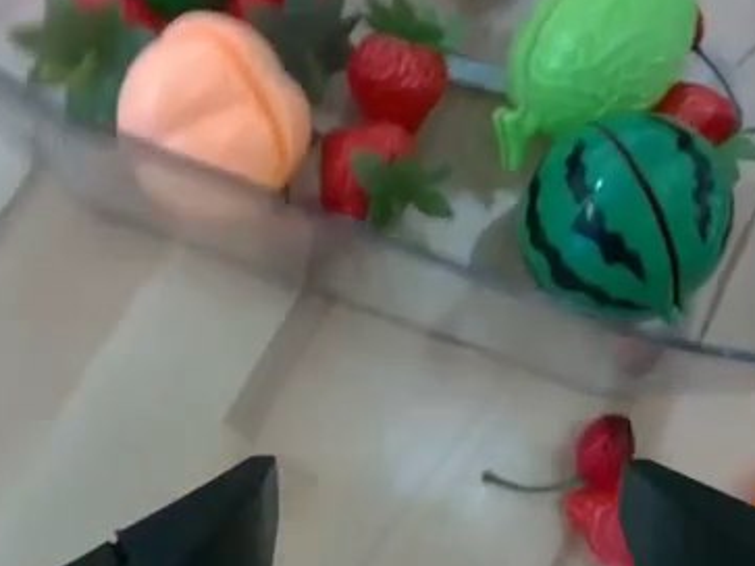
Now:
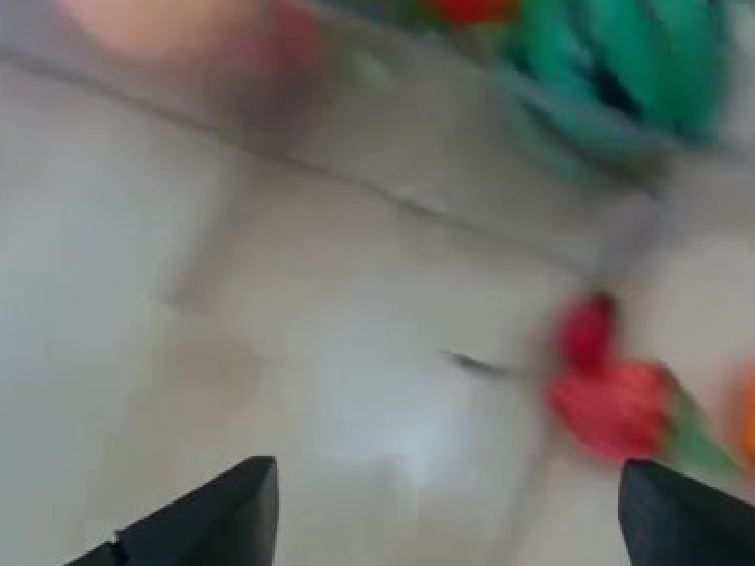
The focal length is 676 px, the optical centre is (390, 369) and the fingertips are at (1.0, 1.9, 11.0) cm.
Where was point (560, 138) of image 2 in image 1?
[576, 282]
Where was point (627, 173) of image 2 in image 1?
[640, 307]
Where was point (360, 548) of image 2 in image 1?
out of view
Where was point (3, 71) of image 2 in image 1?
[100, 228]
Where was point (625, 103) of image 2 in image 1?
[628, 259]
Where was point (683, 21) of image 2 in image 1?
[675, 192]
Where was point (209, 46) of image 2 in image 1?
[268, 202]
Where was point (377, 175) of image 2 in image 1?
[417, 315]
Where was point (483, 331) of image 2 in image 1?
[505, 450]
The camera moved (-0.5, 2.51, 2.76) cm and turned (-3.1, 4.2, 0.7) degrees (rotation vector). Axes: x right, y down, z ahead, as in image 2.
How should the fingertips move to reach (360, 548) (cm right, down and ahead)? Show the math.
Match in image 1: out of view, so can't triangulate
Depth ≈ 18.6 cm
Right of the camera = (x - centre x) × depth / focal length = (360 - 390) × 18.6 / 676 = -0.8 cm
Down from the camera = (y - centre y) × depth / focal length = (548 - 369) × 18.6 / 676 = 4.9 cm
From the fingertips = (right, down, depth) - fingertips = (-0.8, 4.9, 18.6) - (1.0, 1.9, 11.0) = (-1.8, 3.0, 7.6) cm
Would the fingertips close on that exact spot? no
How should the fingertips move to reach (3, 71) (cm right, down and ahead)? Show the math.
Match in image 1: (100, 228)
Lens distortion: small
Without the rotation = (100, 228) rotated by (3.1, -4.2, -0.7) degrees = (33, 188)
Disparity in y = 188 - 71 = 117 px
Pixels from centre = 188 - 369 = -181 px
Depth = (focal length × move down - pixels from centre × move ahead) / disparity = (676 × 2.51 - (-181) × 2.76) / 117 = (1696.76 - (-499.56)) / 117 = 2196.32 / 117 = 18.8 cm
Right of the camera ≈ -10.9 cm
Down from the camera ≈ -8.4 cm
From the fingertips = (right, down, depth) - fingertips = (-10.9, -8.4, 18.8) - (1.0, 1.9, 11.0) = (-11.9, -10.3, 7.8) cm
Would the fingertips close on that exact spot? no
